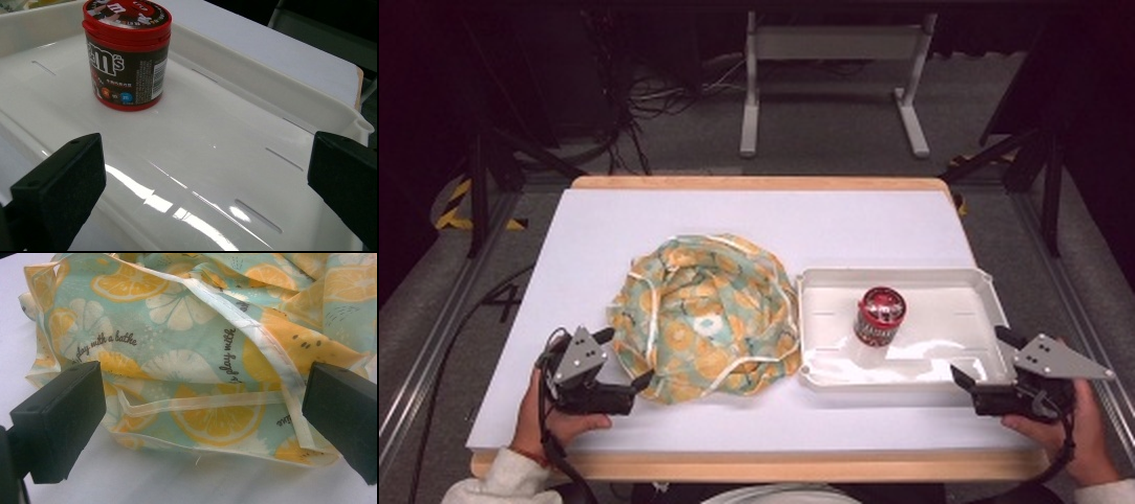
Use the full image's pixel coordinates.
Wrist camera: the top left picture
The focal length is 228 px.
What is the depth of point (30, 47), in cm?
23.8
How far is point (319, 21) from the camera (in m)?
1.508
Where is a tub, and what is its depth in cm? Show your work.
Location: (127, 56)
Edge pixels: (88, 55), (166, 55)
Size in the image = 166 - 88 = 78 px
True size: about 6.0 cm
Depth = focal length * true size / size in the image = 228 * 6.0 / 78 = 17.5 cm
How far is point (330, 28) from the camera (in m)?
1.486
